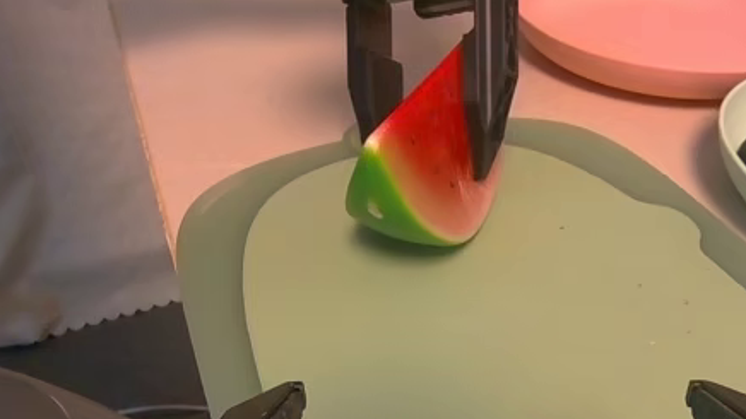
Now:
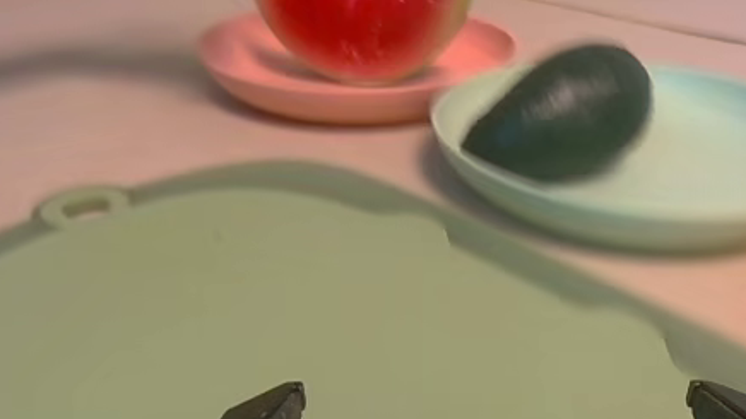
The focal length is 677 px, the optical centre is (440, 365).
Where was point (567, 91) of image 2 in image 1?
out of view
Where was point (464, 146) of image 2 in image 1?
[742, 151]
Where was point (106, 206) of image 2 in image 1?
hidden
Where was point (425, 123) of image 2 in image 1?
[711, 108]
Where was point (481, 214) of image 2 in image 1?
[740, 222]
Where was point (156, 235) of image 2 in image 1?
hidden
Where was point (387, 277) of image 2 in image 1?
[630, 268]
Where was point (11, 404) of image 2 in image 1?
[306, 304]
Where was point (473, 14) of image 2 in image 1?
out of view
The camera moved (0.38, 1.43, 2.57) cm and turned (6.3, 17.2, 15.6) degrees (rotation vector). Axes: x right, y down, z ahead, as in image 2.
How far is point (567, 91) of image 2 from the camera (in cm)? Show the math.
Same point in image 1: out of view, so can't triangulate
Depth by eye ≈ 25.1 cm
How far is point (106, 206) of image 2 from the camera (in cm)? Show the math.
Same point in image 1: hidden, so can't triangulate
Depth by eye ≈ 26.0 cm
